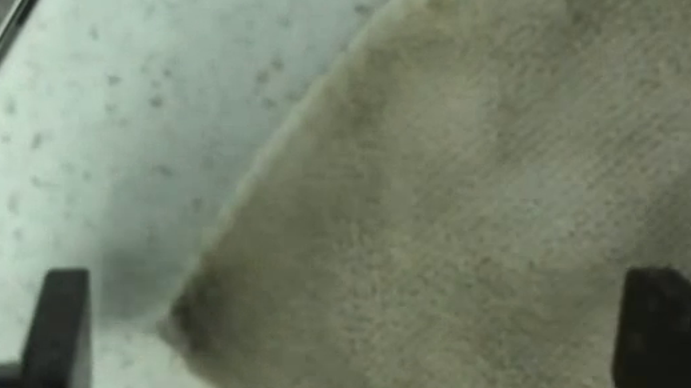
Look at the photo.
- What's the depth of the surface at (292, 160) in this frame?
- The surface at (292, 160) appears at a camera distance of 16.3 cm.
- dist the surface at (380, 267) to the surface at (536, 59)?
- A straight line from the surface at (380, 267) to the surface at (536, 59) would be 4.2 cm long.
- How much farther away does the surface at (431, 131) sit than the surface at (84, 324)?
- Relative to the surface at (84, 324), the surface at (431, 131) is further back by 2.4 cm.
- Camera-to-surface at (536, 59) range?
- From where the picture was taken, the surface at (536, 59) is about 16.6 cm away.
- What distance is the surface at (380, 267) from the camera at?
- From where the picture was taken, the surface at (380, 267) is about 17.1 cm away.
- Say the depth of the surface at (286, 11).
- Measured from the camera, the surface at (286, 11) is 15.8 cm away.
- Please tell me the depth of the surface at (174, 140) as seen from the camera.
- The camera sees the surface at (174, 140) at a depth of 15.8 cm.
